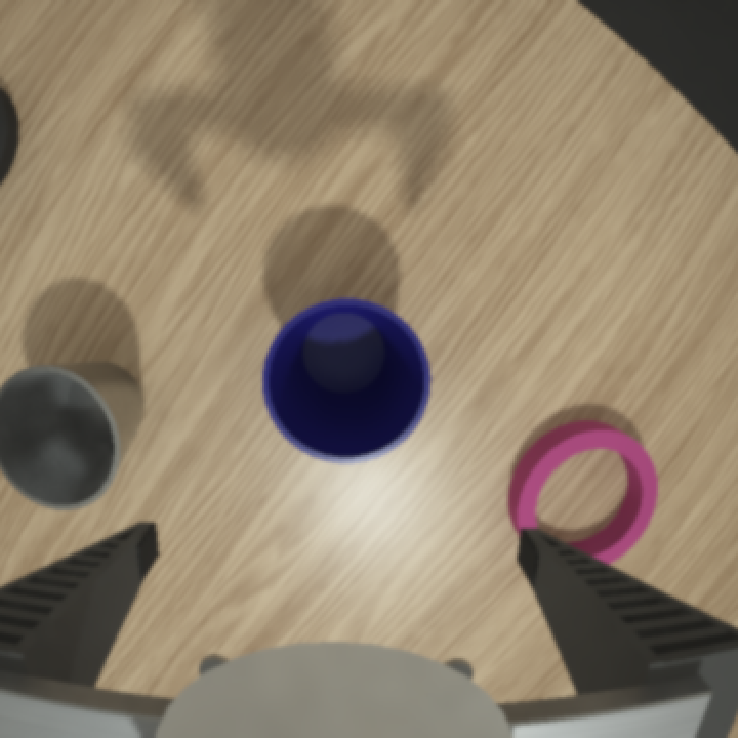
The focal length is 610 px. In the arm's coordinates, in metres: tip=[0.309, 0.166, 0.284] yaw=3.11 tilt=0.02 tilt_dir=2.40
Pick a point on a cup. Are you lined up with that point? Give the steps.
Cup: pixel (347, 380)
Where the gripper would land: (336, 389)
Error right in the picture ≈ 0.007 m
Error up in the picture ≈ 0.005 m
Picture right, in the arm's axes = (cos(yaw), sin(yaw)) = (cos(3.11), sin(3.11)) = (-1.000, 0.032)
Picture up, in the arm's axes = (-sin(yaw), cos(yaw)) = (-0.032, -1.000)
Move = error right · picture right + error up · picture up = 0.007 · (-1.000, 0.032) + 0.005 · (-0.032, -1.000) = (-0.007, -0.005) m
Target = tip + move = (0.309, 0.166) + (-0.007, -0.005) = (0.302, 0.161) m
Distance to move = √((-0.007)² + (-0.005)²) = 0.009 m
Lined up (within 0.02 m)? 0.009 < 0.02, so yes
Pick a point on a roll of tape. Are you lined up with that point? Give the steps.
Roll of tape: pixel (566, 445)
Where the gripper would land: (336, 389)
Error right in the picture ≈ 0.140 m
Error up in the picture ≈ -0.031 m
Picture right, in the arm's axes = (cos(yaw), sin(yaw)) = (cos(3.11), sin(3.11)) = (-1.000, 0.032)
Picture up, in the arm's axes = (-sin(yaw), cos(yaw)) = (-0.032, -1.000)
Move = error right · picture right + error up · picture up = 0.140 · (-1.000, 0.032) + (-0.031) · (-0.032, -1.000) = (-0.139, 0.035) m
Target = tip + move = (0.309, 0.166) + (-0.139, 0.035) = (0.170, 0.201) m
Distance to move = √((-0.139)² + 0.035²) = 0.143 m
Lined up (within 0.02 m)? 0.143 ≥ 0.02, so no
